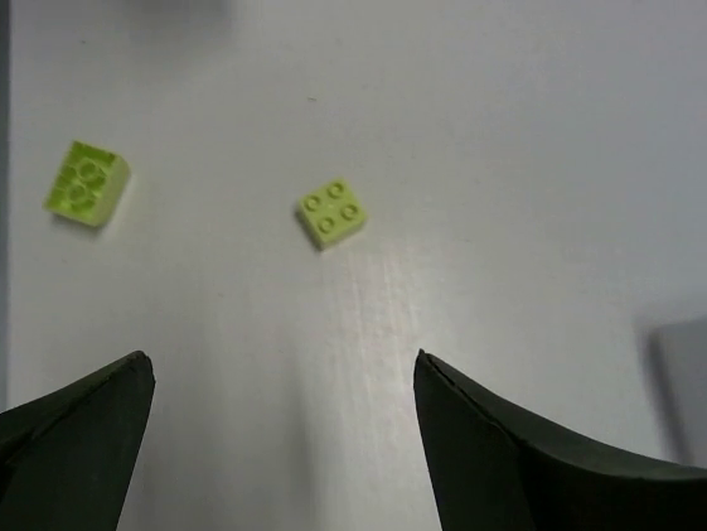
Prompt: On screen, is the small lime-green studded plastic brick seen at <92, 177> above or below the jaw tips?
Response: above

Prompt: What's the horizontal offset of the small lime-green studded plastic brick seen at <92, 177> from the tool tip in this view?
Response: left 12.3cm

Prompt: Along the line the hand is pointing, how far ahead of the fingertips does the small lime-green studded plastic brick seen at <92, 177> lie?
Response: around 16.8cm

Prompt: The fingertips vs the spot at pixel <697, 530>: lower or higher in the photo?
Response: higher

